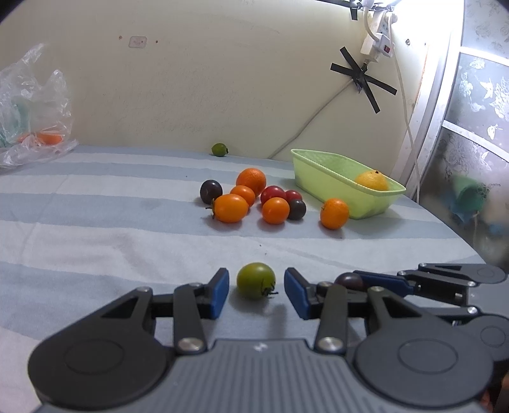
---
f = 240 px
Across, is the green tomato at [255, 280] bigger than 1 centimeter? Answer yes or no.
Yes
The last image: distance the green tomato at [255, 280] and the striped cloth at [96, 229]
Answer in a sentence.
The striped cloth at [96, 229] lies at a distance from the green tomato at [255, 280] of about 15.2 centimeters.
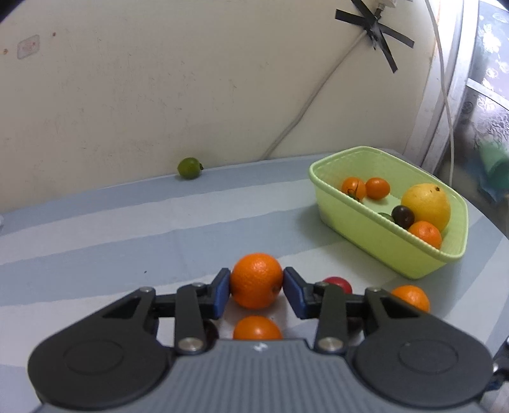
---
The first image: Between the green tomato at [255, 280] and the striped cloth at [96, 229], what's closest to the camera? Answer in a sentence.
Between the green tomato at [255, 280] and the striped cloth at [96, 229], the one that comes first in depth is the green tomato.
